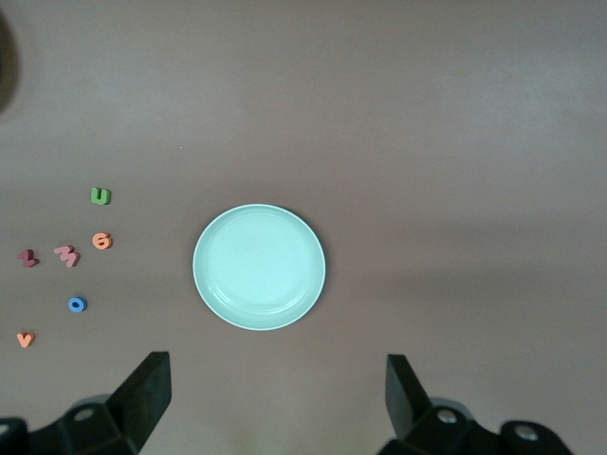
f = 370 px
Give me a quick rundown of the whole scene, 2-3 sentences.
A round turquoise plate sits empty near the middle of a plain grey-beige surface. Off to the left are five small colourful letter-like pieces in green, orange, pink, dark red and blue tones. Two black gripper fingers poke in from the bottom edge.
need width of the green plate at (259,265)
Measure in meters. A rough figure will do.
0.20 meters
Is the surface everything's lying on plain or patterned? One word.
Plain
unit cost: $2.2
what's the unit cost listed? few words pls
$2.2 per unit
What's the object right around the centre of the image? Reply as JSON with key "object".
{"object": "plate"}
